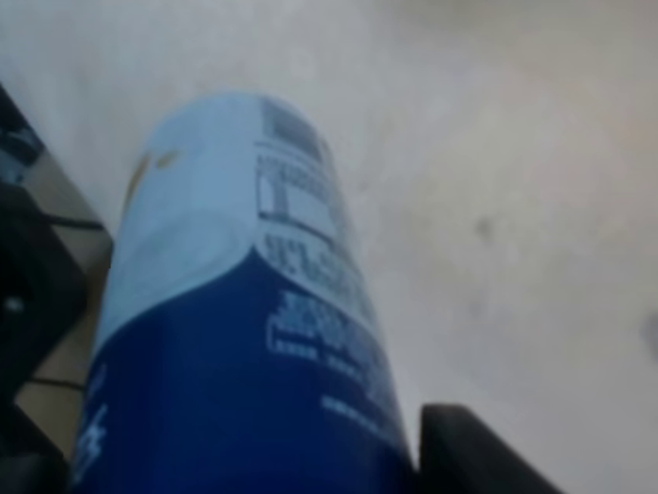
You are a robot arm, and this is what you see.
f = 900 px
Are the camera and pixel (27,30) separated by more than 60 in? no
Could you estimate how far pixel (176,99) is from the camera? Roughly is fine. 56 cm
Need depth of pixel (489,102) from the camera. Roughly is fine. 44 cm
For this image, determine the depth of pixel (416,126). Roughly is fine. 46 cm
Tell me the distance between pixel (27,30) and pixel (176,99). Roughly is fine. 15 cm
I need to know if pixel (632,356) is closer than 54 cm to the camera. yes
